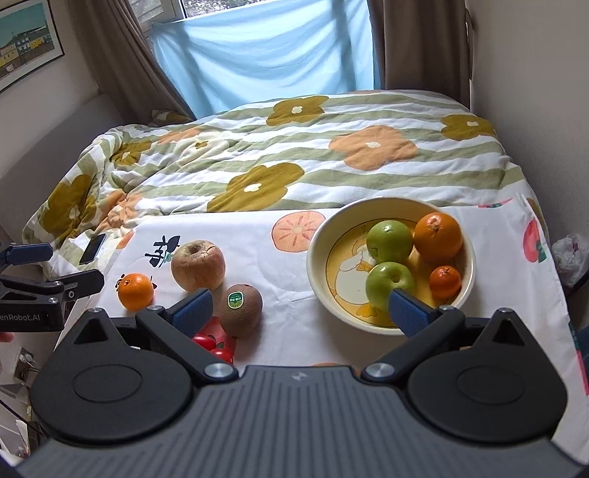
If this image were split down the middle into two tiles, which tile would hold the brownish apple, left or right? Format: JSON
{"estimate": "left"}

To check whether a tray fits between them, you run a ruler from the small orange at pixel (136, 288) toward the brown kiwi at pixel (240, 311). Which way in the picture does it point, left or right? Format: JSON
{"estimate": "right"}

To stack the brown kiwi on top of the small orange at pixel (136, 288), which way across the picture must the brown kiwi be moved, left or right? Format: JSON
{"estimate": "left"}

